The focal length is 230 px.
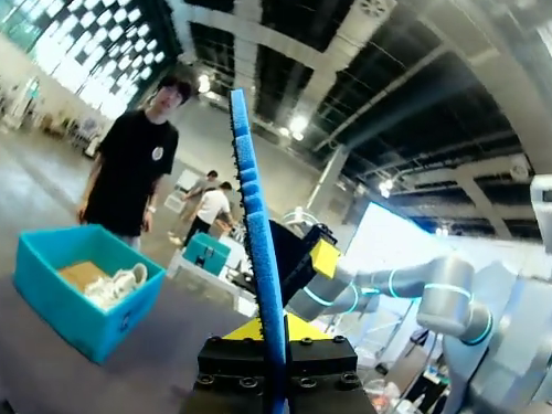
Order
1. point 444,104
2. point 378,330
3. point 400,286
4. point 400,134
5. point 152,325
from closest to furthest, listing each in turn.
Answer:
1. point 400,286
2. point 152,325
3. point 378,330
4. point 444,104
5. point 400,134

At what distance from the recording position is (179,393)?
0.347 meters

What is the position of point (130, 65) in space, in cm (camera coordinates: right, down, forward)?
(-497.3, -497.4, 578.5)

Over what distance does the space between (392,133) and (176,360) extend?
642.3cm

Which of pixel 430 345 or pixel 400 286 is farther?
pixel 430 345

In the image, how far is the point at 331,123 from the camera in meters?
6.658

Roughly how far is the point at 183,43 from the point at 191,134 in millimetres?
3350

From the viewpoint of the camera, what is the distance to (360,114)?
5.538 metres

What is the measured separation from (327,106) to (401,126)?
217.8cm

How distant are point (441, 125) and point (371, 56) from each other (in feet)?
7.101

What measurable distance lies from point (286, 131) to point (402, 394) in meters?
7.876

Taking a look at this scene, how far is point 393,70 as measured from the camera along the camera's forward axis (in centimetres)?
386.2

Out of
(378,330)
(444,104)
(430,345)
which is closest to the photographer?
(430,345)

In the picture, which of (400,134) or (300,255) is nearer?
(300,255)

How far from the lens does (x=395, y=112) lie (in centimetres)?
469.4

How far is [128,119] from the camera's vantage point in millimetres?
1022

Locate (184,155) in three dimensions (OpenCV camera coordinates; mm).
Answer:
(-3117, -1817, 7473)

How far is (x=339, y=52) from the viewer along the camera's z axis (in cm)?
397.7

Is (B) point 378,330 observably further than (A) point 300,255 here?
Yes

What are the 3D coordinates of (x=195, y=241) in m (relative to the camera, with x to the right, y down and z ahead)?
(-0.532, 0.221, 1.474)

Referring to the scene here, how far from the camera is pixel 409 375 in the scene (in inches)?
74.23

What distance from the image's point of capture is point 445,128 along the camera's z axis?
13.405 ft

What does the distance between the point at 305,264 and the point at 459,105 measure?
207.17 inches
